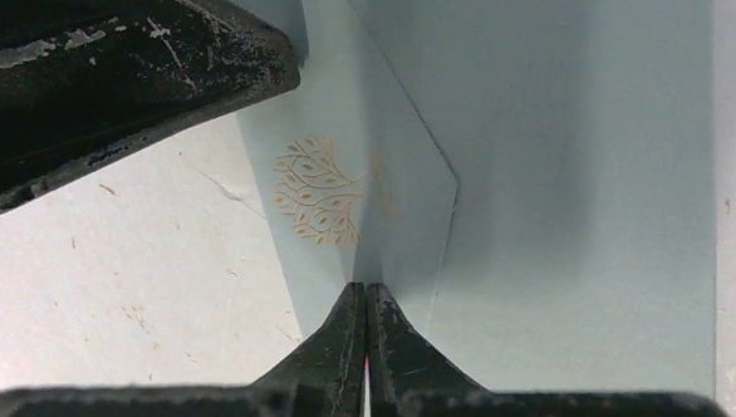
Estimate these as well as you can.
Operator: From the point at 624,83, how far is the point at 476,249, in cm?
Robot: about 4.8 cm
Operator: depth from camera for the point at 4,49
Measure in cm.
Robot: about 9.5 cm
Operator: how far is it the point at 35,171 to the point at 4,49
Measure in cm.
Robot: about 2.2 cm
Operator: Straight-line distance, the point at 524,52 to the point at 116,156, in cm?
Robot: about 8.4 cm
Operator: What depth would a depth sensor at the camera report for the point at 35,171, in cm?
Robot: about 10.1 cm
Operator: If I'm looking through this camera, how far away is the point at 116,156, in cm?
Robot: about 10.8 cm
